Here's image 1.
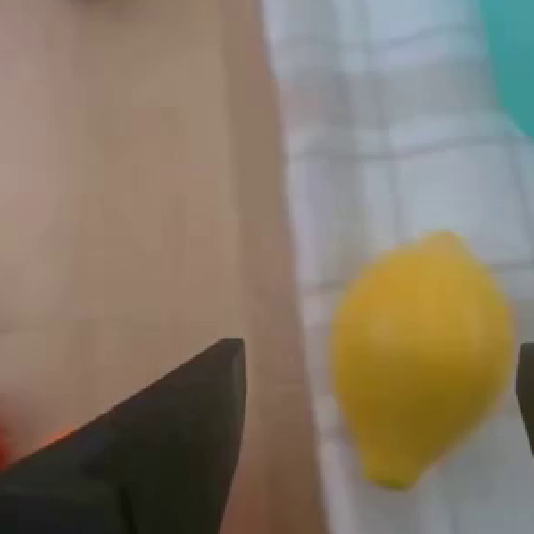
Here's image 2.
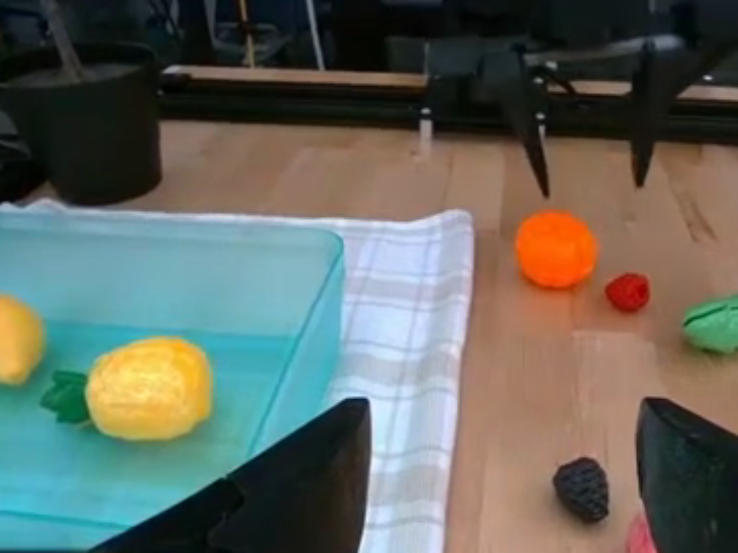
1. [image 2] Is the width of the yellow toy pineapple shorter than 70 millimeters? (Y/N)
Y.
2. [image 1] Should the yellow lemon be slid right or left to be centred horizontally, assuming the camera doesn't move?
Left.
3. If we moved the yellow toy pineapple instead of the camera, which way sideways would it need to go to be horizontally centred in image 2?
Right.
